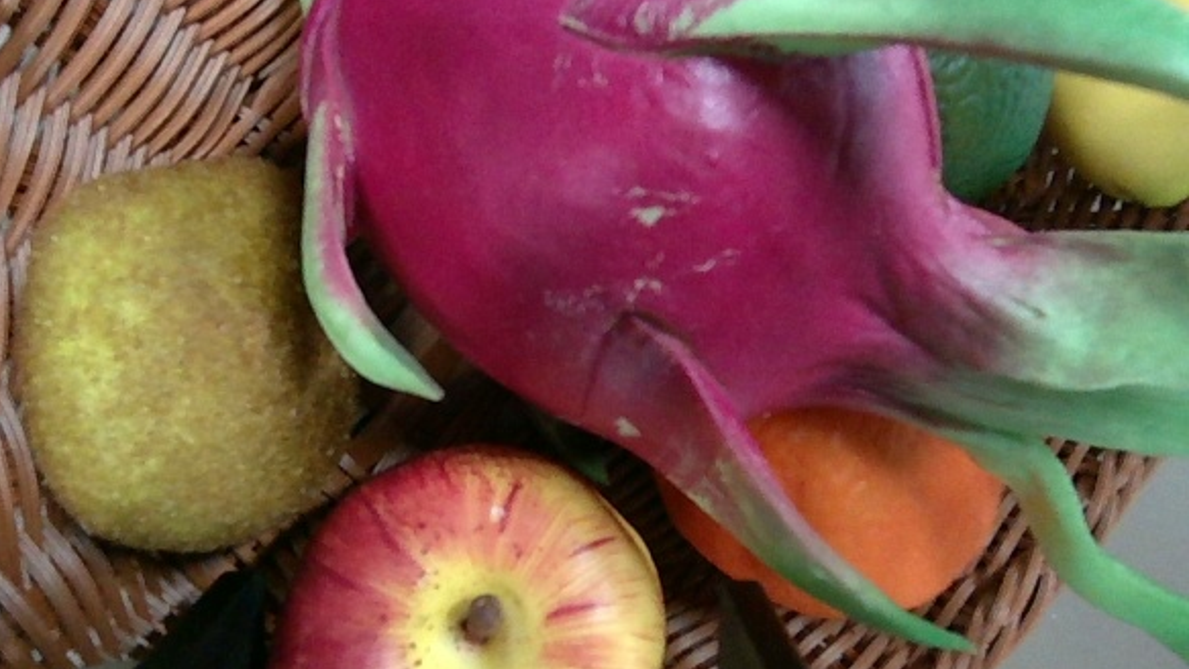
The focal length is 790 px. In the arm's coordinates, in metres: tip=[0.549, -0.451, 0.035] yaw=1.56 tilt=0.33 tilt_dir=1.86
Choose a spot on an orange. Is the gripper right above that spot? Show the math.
Orange: pixel (892, 492)
Spot straight below the gripper: (493, 625)
Gap right in the image ≈ 0.070 m
Gap up in the image ≈ 0.029 m
Image right, in the arm's axes = (cos(yaw), sin(yaw)) = (cos(1.56), sin(1.56)) = (0.011, 1.000)
Image up, in the arm's axes = (-sin(yaw), cos(yaw)) = (-1.000, 0.011)
Move = gap right · image right + gap up · image up = 0.070 · (0.011, 1.000) + 0.029 · (-1.000, 0.011) = (-0.028, 0.070) m
New position = tip + move = (0.549, -0.451) + (-0.028, 0.070) = (0.521, -0.381) m
Distance to move = √((-0.028)² + 0.070²) = 0.075 m
Lined up (within 0.02 m)? 0.075 ≥ 0.02, so no
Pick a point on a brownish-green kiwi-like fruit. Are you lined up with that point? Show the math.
Brownish-green kiwi-like fruit: pixel (190, 394)
Spot straight below the gripper: (493, 625)
Gap right in the image ≈ -0.054 m
Gap up in the image ≈ 0.052 m
Image right, in the arm's axes = (cos(yaw), sin(yaw)) = (cos(1.56), sin(1.56)) = (0.011, 1.000)
Image up, in the arm's axes = (-sin(yaw), cos(yaw)) = (-1.000, 0.011)
Move = gap right · image right + gap up · image up = -0.054 · (0.011, 1.000) + 0.052 · (-1.000, 0.011) = (-0.053, -0.053) m
New position = tip + move = (0.549, -0.451) + (-0.053, -0.053) = (0.496, -0.504) m
Distance to move = √((-0.053)² + (-0.053)²) = 0.075 m
Lined up (within 0.02 m)? 0.075 ≥ 0.02, so no
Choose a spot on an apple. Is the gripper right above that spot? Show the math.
Apple: pixel (466, 655)
Spot straight below the gripper: (493, 625)
Gap right in the image ≈ -0.013 m
Gap up in the image ≈ 0.008 m (measured in the arm's xy plane; from this camera angle, the point appears below the landing spot)
Image right, in the arm's axes = (cos(yaw), sin(yaw)) = (cos(1.56), sin(1.56)) = (0.011, 1.000)
Image up, in the arm's axes = (-sin(yaw), cos(yaw)) = (-1.000, 0.011)
Move = gap right · image right + gap up · image up = -0.013 · (0.011, 1.000) + 0.008 · (-1.000, 0.011) = (-0.008, -0.013) m
New position = tip + move = (0.549, -0.451) + (-0.008, -0.013) = (0.541, -0.464) m
Distance to move = √((-0.008)² + (-0.013)²) = 0.015 m
Lined up (within 0.02 m)? 0.015 < 0.02, so yes
